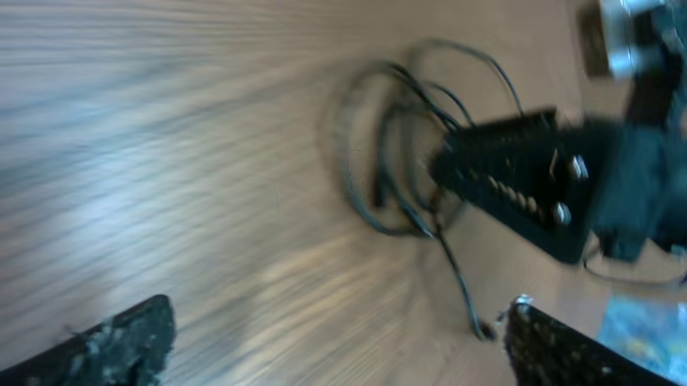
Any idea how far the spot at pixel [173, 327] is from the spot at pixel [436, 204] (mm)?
Around 263 mm.
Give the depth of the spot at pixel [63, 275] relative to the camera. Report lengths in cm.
Around 14.1 cm.
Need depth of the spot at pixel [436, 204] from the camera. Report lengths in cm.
Around 32.2 cm.
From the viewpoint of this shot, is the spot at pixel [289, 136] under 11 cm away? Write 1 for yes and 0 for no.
0
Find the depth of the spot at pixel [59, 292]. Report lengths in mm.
Around 140 mm.
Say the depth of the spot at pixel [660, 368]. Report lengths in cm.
Around 76.1 cm.
